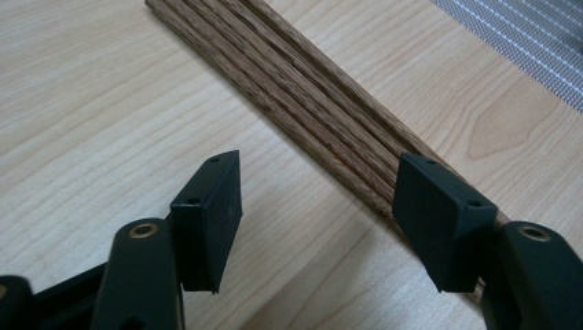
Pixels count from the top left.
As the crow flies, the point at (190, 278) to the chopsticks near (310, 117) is 8.2 centimeters.
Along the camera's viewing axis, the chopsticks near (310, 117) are 12.9 centimeters out.
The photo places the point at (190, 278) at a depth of 7.1 centimeters.
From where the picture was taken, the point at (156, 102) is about 13.1 centimeters away.
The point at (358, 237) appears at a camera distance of 11.5 centimeters.
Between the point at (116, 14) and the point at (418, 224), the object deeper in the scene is the point at (116, 14).
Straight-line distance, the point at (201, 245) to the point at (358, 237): 6.6 centimeters.
